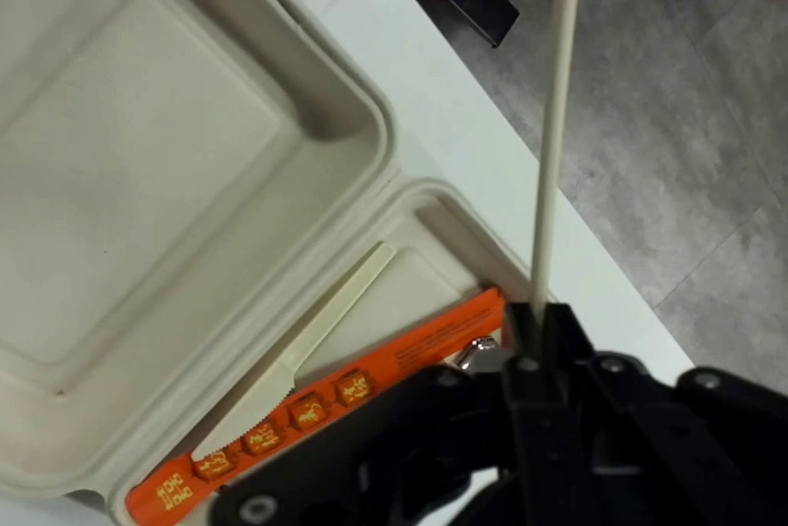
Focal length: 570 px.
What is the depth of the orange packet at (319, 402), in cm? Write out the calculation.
True size ≈ 21.8 cm
Edge pixels: (133, 518), (498, 292)
Size in the image = √((498 − 133)² + (518 − 292)²) = 429 px
Depth = focal length × true size / size in the image = 570 × 21.8 / 429 = 29.0 cm
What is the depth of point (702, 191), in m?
1.446
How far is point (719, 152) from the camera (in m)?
1.422
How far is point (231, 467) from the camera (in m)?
0.302
